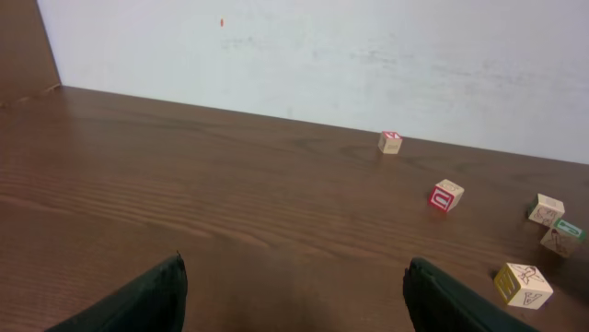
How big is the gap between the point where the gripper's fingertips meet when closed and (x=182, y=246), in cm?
25.1

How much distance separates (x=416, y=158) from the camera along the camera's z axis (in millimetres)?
539

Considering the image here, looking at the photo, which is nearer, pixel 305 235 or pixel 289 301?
pixel 289 301

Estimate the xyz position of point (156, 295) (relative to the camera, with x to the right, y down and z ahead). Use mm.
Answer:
(-36, 33, 77)

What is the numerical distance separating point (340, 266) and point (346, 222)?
0.069 m

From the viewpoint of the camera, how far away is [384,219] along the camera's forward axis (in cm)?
38.5

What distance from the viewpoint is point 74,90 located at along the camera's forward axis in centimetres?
63.1

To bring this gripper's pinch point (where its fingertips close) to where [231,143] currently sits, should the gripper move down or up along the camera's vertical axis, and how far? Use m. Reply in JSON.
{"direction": "up", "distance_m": 0.074}

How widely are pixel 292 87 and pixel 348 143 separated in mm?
156

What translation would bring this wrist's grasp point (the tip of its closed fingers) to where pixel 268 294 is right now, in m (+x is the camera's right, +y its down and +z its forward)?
(-0.025, 0.084, 0.180)

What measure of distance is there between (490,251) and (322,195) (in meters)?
0.215

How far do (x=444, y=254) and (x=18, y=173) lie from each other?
537 mm

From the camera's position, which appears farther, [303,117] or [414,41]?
[303,117]

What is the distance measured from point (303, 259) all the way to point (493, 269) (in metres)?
0.215

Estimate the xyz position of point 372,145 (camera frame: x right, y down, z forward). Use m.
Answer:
(0.143, -0.041, 0.563)

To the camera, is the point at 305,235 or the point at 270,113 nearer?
the point at 305,235

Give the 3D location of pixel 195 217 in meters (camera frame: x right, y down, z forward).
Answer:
(-0.118, 0.059, 0.351)

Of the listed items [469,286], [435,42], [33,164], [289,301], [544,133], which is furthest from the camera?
[544,133]

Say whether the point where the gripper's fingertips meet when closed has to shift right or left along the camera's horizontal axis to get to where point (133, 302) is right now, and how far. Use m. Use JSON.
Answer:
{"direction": "left", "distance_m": 0.036}

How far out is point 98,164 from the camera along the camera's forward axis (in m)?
0.417

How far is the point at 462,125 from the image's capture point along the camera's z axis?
1.923 ft

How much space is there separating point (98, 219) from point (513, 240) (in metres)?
0.499

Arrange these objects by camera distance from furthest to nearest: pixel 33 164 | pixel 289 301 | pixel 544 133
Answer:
pixel 544 133
pixel 33 164
pixel 289 301

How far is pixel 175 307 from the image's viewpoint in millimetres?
88

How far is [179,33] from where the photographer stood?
0.561 metres

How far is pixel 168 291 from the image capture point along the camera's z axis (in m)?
0.084

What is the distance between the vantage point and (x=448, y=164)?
0.533m
